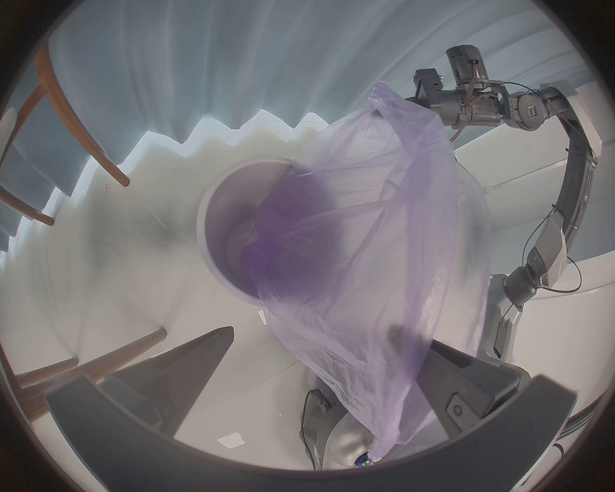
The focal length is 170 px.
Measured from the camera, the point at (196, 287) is 14.0 inches away.
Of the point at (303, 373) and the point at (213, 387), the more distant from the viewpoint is the point at (303, 373).
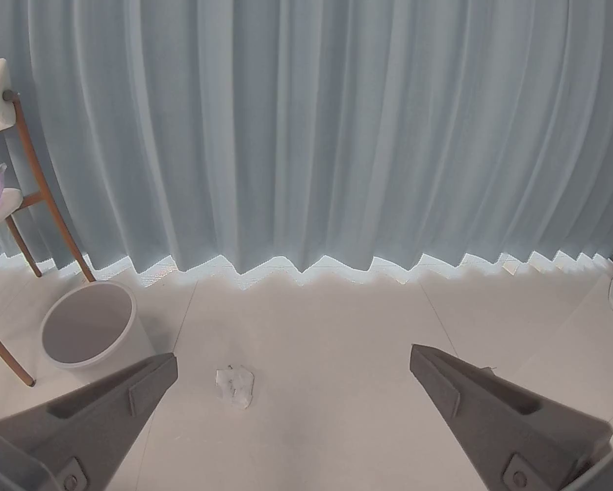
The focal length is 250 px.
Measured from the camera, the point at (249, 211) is 29.3 inches away.
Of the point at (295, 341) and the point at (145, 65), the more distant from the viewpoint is the point at (295, 341).
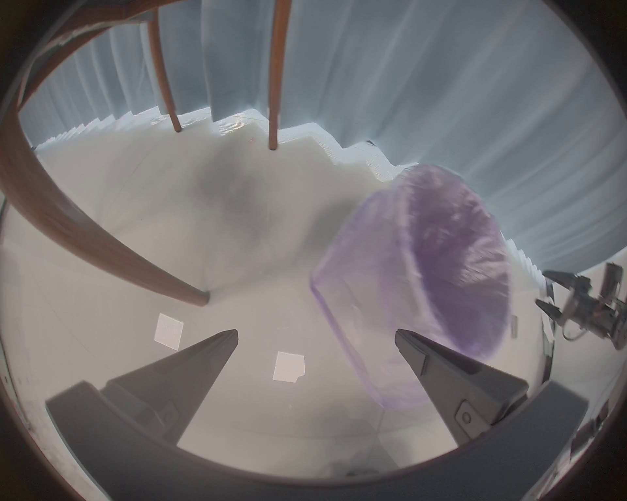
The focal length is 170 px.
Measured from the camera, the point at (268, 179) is 15.7 inches away.
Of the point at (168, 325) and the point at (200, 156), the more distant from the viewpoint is the point at (200, 156).
